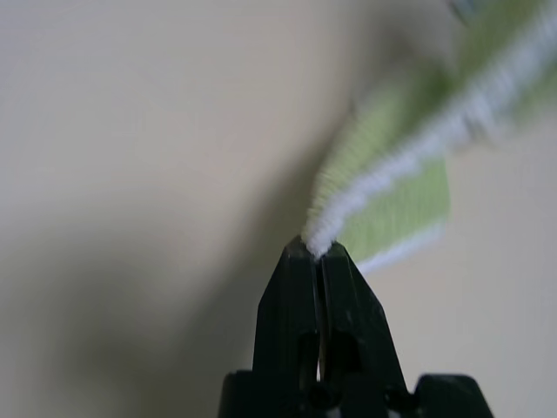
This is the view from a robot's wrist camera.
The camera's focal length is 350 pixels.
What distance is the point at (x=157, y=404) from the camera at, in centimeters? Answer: Roughly 11.5 centimeters
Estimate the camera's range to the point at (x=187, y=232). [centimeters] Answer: Roughly 14.9 centimeters
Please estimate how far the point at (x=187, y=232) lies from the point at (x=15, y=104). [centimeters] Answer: Roughly 10.2 centimeters
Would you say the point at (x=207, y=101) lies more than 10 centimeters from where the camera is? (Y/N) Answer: Y
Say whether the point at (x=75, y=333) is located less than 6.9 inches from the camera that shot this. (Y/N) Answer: Y
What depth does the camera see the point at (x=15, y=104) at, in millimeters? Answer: Roughly 155 millimeters
